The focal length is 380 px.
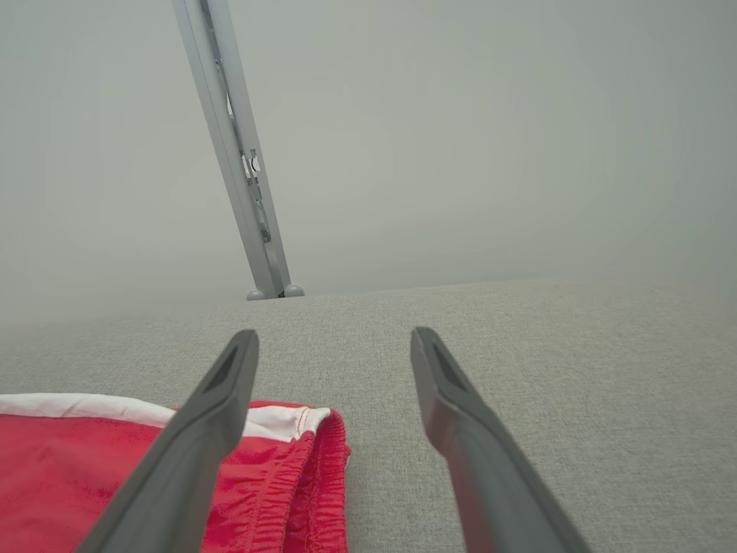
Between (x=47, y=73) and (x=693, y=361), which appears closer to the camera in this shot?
(x=693, y=361)

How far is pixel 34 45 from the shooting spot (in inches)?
20.97

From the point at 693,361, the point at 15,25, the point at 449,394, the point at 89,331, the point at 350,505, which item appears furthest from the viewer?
the point at 15,25

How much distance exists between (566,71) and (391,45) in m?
0.25

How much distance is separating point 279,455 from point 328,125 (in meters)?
0.53

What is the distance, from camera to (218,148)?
61.9cm

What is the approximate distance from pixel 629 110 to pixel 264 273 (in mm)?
652

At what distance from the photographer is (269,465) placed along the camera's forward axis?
7.52 inches

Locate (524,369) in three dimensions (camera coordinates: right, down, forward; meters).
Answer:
(0.117, 0.071, 0.301)

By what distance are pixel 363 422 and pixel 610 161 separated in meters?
0.59

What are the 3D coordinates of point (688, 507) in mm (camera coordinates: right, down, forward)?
(162, 117, 200)

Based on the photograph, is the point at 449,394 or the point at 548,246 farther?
the point at 548,246

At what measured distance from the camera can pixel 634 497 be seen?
8.16 inches

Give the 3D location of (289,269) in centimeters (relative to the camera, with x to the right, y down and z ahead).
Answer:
(-15.8, -1.3, 73.6)

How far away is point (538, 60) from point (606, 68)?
0.10 meters

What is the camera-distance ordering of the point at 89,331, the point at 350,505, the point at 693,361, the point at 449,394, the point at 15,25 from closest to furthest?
the point at 449,394 < the point at 350,505 < the point at 693,361 < the point at 89,331 < the point at 15,25

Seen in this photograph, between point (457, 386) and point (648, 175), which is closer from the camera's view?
point (457, 386)

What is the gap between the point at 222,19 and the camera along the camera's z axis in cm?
54.0

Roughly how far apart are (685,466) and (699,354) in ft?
0.41

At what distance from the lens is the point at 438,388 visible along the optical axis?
0.280ft

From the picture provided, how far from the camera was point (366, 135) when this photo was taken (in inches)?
24.17

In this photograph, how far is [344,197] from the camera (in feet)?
2.18

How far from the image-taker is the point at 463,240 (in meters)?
0.69
